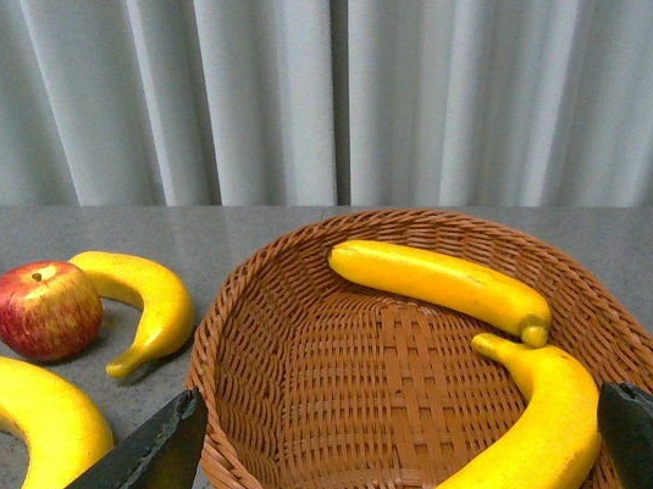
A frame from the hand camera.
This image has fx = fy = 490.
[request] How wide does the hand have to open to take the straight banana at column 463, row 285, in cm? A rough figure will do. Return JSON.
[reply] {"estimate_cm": 4}
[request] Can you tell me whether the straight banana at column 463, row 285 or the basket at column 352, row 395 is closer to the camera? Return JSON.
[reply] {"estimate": "basket"}
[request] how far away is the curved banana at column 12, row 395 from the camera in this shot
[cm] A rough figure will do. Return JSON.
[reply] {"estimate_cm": 28}
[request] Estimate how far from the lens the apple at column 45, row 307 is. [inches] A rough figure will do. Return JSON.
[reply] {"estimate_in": 13}
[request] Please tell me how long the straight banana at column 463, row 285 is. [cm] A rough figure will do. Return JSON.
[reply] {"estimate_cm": 18}
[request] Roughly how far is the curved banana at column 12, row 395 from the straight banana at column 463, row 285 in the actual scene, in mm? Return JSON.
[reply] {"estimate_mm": 303}
